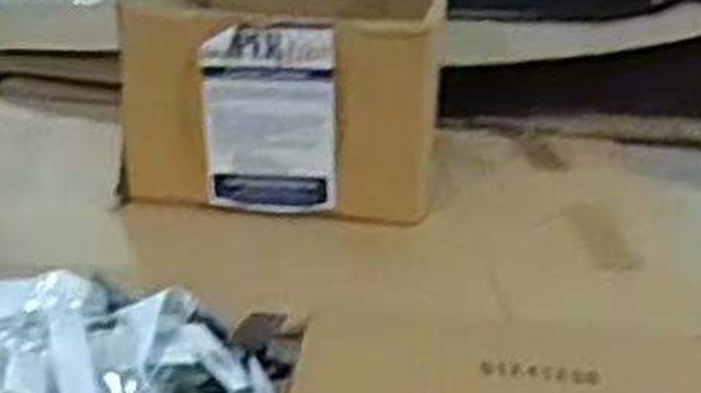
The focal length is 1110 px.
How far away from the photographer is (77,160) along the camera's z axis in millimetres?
1329

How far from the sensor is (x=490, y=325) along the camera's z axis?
1.02 metres

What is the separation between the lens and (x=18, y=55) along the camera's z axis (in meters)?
1.64

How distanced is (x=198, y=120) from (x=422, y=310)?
0.34m

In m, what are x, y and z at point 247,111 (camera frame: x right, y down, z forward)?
(-0.111, -0.091, 1.183)

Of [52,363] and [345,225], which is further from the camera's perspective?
[345,225]

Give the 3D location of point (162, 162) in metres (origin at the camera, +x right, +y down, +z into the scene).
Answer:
(-0.207, -0.037, 1.213)

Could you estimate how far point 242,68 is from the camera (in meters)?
1.16

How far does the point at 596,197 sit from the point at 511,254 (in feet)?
0.69

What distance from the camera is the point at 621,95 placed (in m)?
1.82

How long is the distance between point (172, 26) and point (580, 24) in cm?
88.9

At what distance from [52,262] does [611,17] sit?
111.1 cm

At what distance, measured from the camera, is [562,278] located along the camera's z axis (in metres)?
1.15

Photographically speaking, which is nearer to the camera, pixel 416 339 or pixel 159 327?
pixel 159 327

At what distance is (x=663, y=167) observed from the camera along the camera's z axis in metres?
1.46

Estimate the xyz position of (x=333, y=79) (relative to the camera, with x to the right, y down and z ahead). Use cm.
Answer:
(-1.8, -12.2, 115.8)

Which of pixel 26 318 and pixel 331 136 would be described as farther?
pixel 331 136

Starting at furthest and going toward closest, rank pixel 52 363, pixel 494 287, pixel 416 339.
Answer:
1. pixel 494 287
2. pixel 416 339
3. pixel 52 363

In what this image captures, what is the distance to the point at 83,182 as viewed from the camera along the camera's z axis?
4.207ft

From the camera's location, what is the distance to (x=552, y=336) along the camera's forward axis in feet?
3.28

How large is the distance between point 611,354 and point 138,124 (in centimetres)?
55.6

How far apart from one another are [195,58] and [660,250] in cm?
55.2

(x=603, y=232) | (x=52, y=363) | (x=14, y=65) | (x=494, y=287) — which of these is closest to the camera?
(x=52, y=363)
